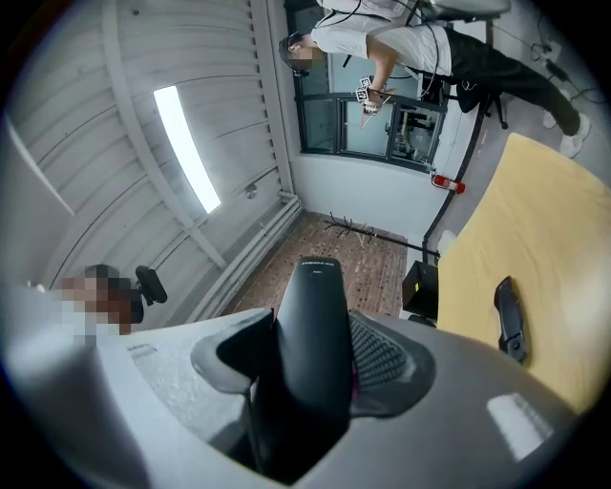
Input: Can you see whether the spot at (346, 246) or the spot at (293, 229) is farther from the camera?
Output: the spot at (293, 229)
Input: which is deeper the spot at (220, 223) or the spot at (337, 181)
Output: the spot at (337, 181)
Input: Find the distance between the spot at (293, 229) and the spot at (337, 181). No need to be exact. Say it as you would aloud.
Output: one hundred eleven centimetres
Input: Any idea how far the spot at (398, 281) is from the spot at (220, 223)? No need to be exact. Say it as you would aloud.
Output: two hundred fifty-two centimetres
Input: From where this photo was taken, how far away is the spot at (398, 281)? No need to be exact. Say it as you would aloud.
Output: one hundred seventy-six centimetres
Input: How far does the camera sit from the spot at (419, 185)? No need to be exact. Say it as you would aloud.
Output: one hundred fifty-seven centimetres
